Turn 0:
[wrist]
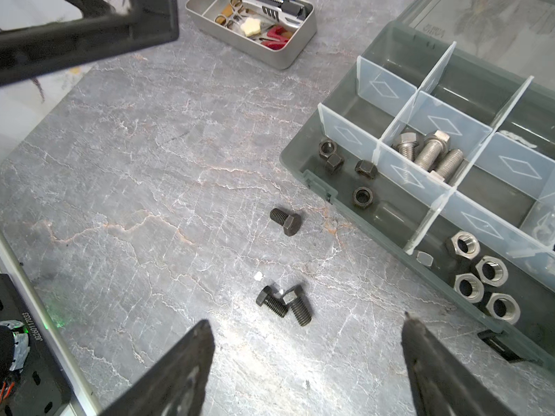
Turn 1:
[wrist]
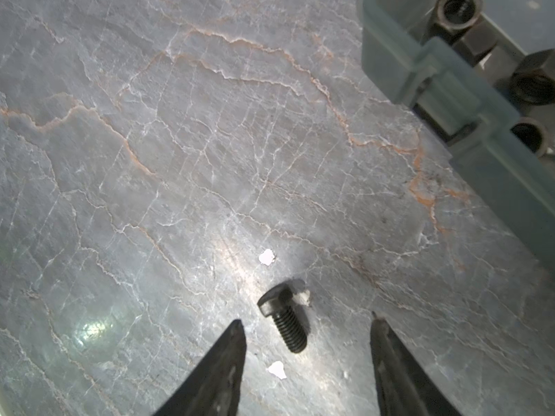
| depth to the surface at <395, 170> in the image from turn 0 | 22 centimeters |
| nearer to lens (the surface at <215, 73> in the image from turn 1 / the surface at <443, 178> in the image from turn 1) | the surface at <443, 178> in the image from turn 1 |
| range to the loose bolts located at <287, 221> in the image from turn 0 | 25 centimeters |
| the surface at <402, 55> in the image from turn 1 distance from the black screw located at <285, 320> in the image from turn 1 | 12 centimeters |
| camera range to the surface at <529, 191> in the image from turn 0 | 20 centimeters |
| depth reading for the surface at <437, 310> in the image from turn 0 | 21 centimeters |
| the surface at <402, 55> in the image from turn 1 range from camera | 8 centimeters |
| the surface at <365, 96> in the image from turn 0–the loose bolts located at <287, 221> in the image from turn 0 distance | 17 centimeters |
